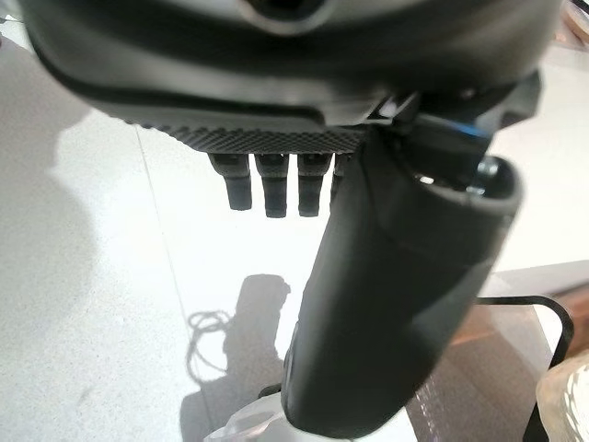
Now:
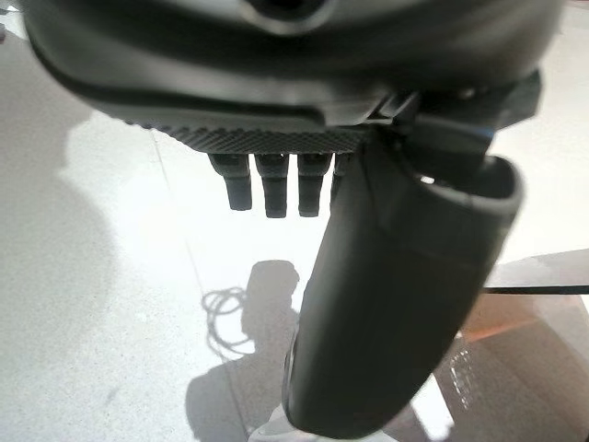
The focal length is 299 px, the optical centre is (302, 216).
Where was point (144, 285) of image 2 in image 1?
[123, 289]
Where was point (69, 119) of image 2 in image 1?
[62, 125]
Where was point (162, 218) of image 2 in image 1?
[145, 225]
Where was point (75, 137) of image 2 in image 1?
[66, 144]
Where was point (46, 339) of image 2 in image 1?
[24, 338]
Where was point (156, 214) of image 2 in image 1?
[140, 221]
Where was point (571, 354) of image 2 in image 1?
[525, 366]
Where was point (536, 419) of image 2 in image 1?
[489, 427]
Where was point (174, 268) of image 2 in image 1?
[153, 273]
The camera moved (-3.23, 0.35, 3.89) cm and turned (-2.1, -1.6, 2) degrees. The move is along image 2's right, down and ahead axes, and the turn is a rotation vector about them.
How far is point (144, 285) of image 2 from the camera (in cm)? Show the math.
In image 1: (123, 289)
Lens distortion: small
With the camera's turn undone = (123, 289) rotated by (2.1, 1.6, -2) degrees = (138, 282)
Parallax in x = 138 - 144 = -6 px, too small to triangulate
Depth ~ 59.0 cm
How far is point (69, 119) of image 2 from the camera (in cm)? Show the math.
In image 1: (62, 125)
Lens distortion: small
With the camera's turn undone = (62, 125) rotated by (2.1, 1.6, -2) degrees = (70, 123)
Parallax in y = 123 - 119 = 4 px, too small to triangulate
Depth ~ 73.0 cm
